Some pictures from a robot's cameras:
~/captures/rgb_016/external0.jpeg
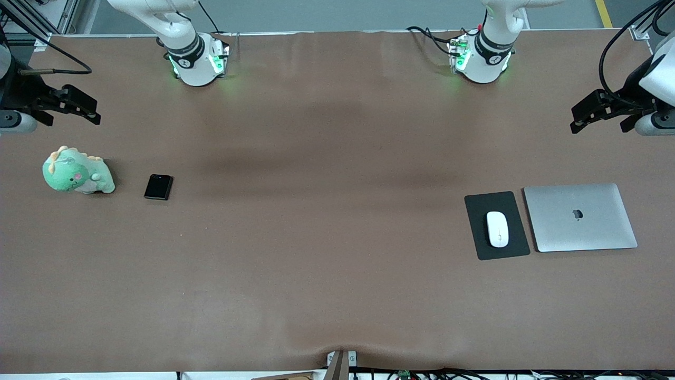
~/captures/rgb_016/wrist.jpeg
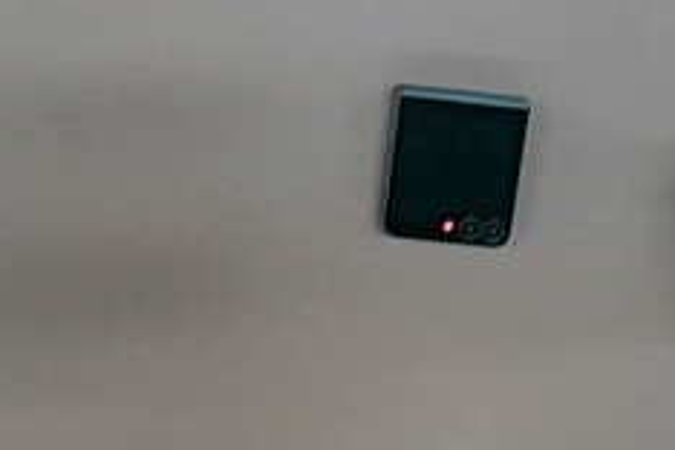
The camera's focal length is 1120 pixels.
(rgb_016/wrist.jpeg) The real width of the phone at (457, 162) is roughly 72 mm.
